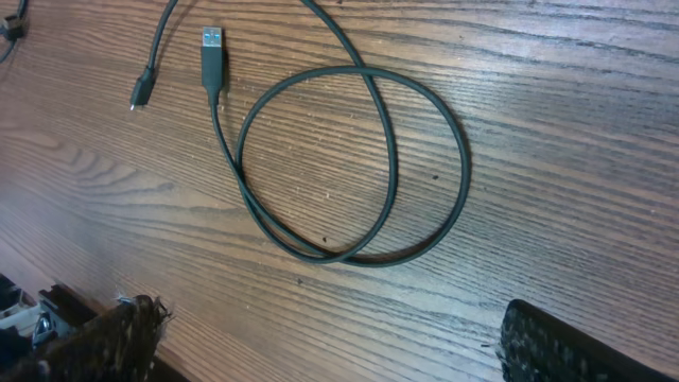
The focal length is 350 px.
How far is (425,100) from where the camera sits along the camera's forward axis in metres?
0.173

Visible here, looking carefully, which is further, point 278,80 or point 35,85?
point 35,85

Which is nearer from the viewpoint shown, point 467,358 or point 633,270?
point 633,270

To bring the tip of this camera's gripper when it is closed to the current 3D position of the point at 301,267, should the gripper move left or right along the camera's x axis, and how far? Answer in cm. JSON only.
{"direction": "left", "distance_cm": 2.4}

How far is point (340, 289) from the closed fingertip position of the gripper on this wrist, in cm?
13.4

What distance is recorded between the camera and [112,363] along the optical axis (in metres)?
0.073

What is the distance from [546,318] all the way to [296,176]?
166 millimetres

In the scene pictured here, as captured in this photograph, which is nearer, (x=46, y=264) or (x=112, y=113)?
(x=112, y=113)

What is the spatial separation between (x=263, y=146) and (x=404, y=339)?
0.151 metres

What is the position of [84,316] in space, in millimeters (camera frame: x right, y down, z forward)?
(-297, 150, 400)

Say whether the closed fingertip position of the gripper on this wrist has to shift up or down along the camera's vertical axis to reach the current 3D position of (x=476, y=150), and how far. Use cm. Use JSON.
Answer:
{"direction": "up", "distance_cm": 5.4}

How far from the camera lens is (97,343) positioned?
0.069 metres

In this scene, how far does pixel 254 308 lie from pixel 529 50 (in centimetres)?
24.6

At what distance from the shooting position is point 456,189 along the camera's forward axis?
0.574 feet

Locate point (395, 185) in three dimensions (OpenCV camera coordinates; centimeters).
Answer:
(3.2, -0.2, 18.9)

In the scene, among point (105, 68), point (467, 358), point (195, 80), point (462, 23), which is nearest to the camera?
point (462, 23)

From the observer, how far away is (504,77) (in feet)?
0.505

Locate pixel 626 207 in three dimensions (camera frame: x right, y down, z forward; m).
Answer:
(0.121, 0.008, 0.143)

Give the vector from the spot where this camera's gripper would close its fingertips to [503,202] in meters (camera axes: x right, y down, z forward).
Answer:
(0.081, -0.029, 0.071)

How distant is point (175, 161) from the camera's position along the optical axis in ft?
0.909

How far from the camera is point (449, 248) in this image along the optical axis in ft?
0.603

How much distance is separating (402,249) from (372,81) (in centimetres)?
9.5

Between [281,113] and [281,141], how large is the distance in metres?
0.018

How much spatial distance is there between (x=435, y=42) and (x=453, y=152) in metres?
0.053

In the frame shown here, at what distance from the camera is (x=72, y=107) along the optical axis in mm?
335

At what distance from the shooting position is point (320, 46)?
0.194 m

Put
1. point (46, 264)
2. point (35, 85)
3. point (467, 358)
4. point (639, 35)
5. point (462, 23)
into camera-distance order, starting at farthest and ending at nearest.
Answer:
1. point (46, 264)
2. point (35, 85)
3. point (467, 358)
4. point (462, 23)
5. point (639, 35)
